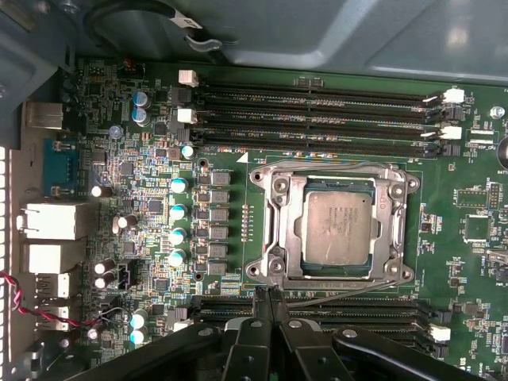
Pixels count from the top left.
- need width of the cpu at x=336, y=234
Round it. Say it as you would aloud.
- four centimetres
- For the log: distance between the cpu at x=336, y=234 and the socket at x=275, y=230? Round it. Say it as you would aloud.
- four centimetres
